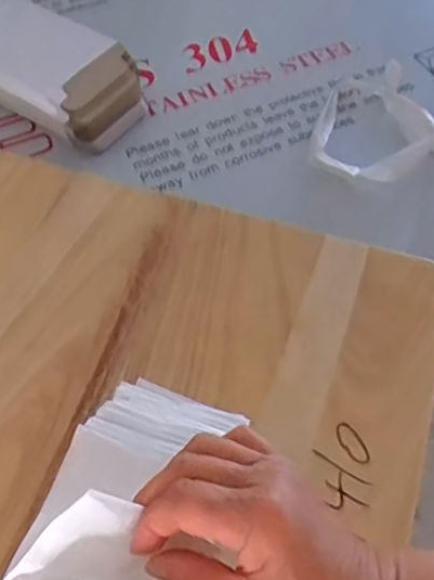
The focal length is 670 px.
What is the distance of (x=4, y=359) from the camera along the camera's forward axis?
0.456 metres

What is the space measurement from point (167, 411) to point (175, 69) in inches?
17.43

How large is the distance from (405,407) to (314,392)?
0.193 feet

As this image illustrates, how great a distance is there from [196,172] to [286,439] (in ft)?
1.017

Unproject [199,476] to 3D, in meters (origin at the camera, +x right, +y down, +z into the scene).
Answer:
(-0.008, 0.085, 0.312)

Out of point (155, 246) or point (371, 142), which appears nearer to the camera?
point (155, 246)

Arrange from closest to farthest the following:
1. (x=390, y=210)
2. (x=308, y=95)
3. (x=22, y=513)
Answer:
(x=22, y=513), (x=390, y=210), (x=308, y=95)

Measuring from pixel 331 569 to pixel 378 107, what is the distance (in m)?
0.513

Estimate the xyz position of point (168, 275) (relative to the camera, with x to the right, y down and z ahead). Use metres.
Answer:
(-0.037, -0.011, 0.505)

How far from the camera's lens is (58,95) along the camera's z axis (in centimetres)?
62.0

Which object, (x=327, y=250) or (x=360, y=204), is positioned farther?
(x=360, y=204)

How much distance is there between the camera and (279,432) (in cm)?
42.8

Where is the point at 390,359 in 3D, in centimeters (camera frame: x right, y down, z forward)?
(11.8, 4.7, 45.9)

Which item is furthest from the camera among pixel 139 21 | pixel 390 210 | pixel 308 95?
pixel 139 21

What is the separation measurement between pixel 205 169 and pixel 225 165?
0.021m

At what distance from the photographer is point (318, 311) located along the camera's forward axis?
48.0 centimetres

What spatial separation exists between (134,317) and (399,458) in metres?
0.202

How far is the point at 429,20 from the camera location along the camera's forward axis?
1027mm

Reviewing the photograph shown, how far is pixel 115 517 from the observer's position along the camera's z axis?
31.8 cm

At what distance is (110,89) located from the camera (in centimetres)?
64.4

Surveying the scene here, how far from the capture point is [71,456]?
38.8 centimetres

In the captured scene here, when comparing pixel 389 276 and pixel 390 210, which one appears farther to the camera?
pixel 390 210

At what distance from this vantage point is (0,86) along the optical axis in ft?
2.147
